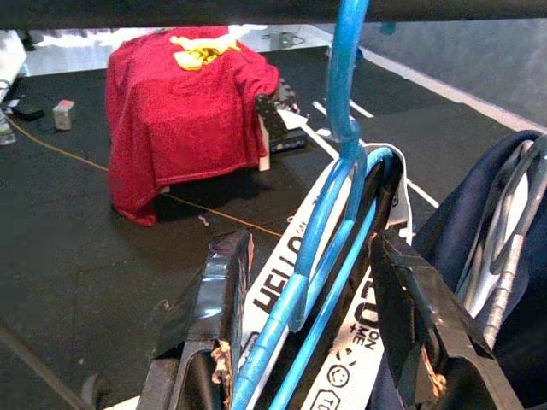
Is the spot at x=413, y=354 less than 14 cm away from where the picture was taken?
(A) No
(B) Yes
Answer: B
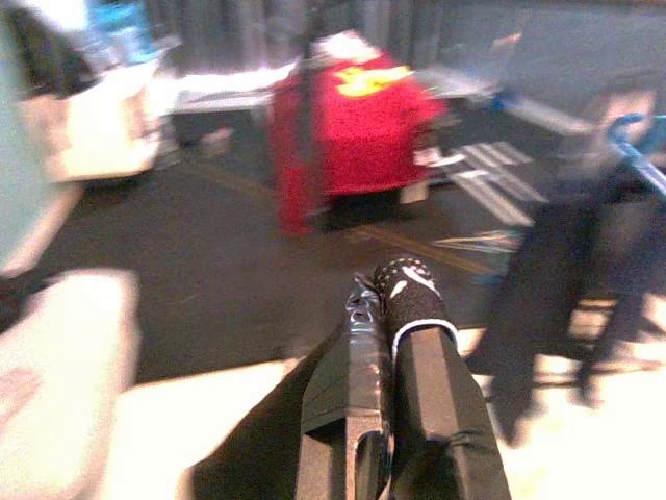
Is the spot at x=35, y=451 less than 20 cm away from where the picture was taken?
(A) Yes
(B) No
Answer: B
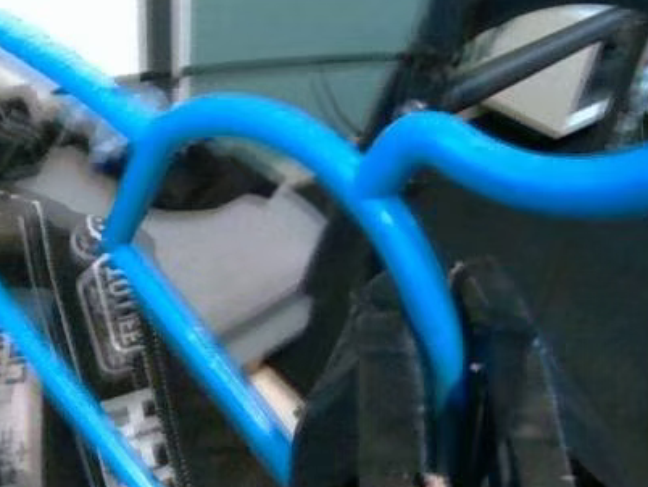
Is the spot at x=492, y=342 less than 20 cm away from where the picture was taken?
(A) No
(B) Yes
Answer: B
